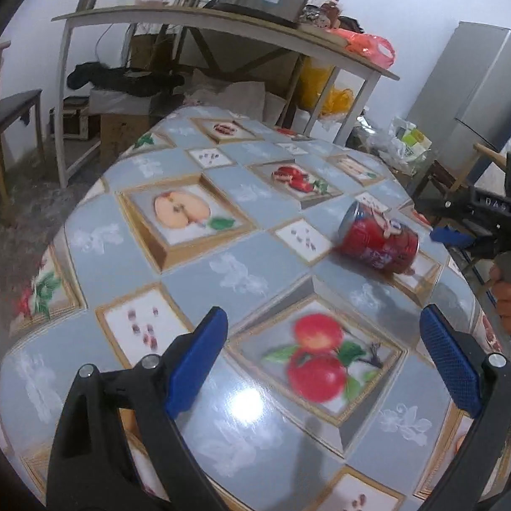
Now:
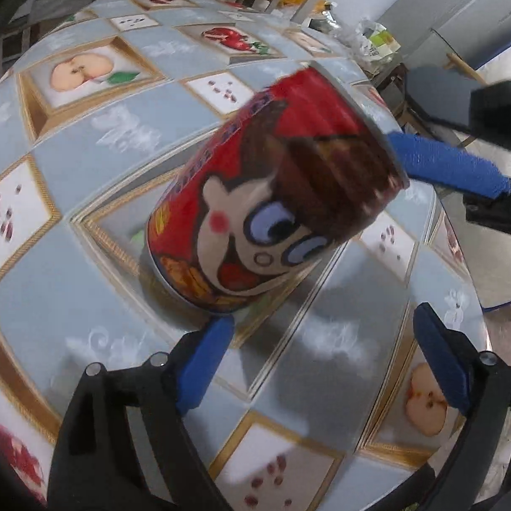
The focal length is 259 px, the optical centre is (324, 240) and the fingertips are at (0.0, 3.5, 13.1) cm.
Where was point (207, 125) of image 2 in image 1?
[300, 272]
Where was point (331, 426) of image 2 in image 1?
[397, 476]
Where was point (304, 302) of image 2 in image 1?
[380, 396]
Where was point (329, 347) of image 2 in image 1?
[396, 424]
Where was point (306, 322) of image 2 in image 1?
[381, 409]
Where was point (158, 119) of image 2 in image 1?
[262, 268]
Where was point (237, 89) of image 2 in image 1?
[314, 236]
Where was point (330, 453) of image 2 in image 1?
[396, 495]
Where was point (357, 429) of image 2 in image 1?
[416, 478]
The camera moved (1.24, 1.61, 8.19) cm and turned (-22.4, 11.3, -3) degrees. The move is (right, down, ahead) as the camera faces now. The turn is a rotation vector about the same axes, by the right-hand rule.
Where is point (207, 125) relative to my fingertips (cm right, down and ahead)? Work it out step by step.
In image 1: (300, 272)
Lens distortion: too large to triangulate
Depth ≈ 16.7 cm
Right of the camera ≈ -8.9 cm
Down from the camera ≈ -8.7 cm
Offset = (right, down, depth) - fingertips = (-8.9, -8.7, 16.7) - (0.0, 3.5, 13.1) = (-8.9, -12.2, 3.6) cm
Would closing now pinch that exact spot? no
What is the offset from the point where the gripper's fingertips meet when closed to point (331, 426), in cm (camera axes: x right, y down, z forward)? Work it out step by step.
In image 1: (397, 476)
Lens distortion: too large to triangulate
Depth ≈ 12.1 cm
Right of the camera ≈ 0.4 cm
Down from the camera ≈ 10.7 cm
Offset = (right, down, depth) - fingertips = (0.4, 10.7, 12.1) - (0.0, 3.5, 13.1) = (0.4, 7.2, -1.0) cm
Would closing now pinch that exact spot? no
